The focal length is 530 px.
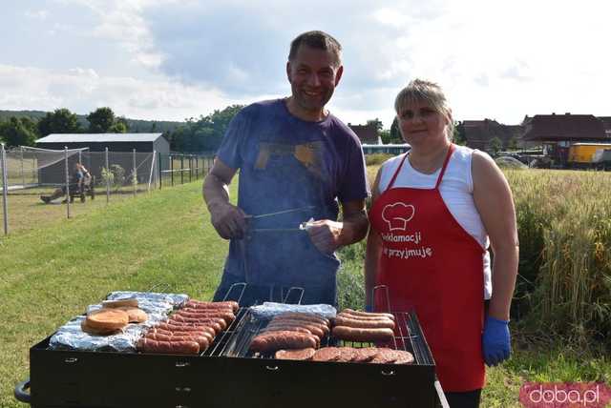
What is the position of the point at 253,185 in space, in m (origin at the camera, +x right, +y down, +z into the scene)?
(-0.32, -0.11, 3.28)

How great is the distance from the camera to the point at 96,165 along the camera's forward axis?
33000mm

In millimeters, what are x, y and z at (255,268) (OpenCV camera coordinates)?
(-310, 399, 3309)

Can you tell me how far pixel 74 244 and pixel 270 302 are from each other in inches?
386

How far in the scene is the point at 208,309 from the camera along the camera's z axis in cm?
272

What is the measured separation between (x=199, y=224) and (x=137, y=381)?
13.1m

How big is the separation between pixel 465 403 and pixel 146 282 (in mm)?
6619

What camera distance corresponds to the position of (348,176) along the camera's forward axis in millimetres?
3324

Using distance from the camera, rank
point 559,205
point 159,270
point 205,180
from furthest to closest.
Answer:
point 159,270
point 559,205
point 205,180

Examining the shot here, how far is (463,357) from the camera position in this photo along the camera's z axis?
2.74 meters

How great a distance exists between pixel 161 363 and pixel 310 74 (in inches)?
68.0

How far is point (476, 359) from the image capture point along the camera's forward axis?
278 cm

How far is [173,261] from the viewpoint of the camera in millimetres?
10047

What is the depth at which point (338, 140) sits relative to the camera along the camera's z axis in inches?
128

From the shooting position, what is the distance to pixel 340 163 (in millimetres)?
3260

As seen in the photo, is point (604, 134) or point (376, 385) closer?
point (376, 385)

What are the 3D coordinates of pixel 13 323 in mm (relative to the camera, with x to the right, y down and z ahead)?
(-3627, 1490, 6645)

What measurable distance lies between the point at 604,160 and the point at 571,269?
1631 inches

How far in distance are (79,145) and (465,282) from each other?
4740 centimetres

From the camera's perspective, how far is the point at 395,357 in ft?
7.01

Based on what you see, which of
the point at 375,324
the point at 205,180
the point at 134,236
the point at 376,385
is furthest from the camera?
the point at 134,236

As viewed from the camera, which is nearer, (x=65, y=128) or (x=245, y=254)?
(x=245, y=254)

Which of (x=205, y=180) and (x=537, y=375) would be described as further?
(x=537, y=375)
